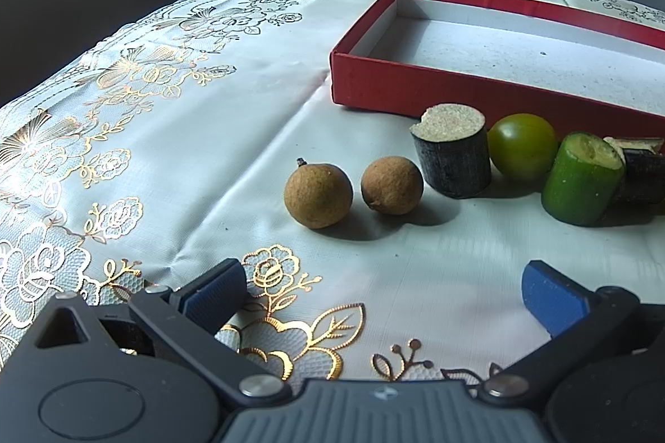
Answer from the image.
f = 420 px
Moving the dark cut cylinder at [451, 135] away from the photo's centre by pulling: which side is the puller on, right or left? Right.
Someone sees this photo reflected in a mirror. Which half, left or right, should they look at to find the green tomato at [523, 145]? Left.
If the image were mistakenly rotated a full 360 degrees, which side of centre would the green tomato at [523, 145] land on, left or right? Right.
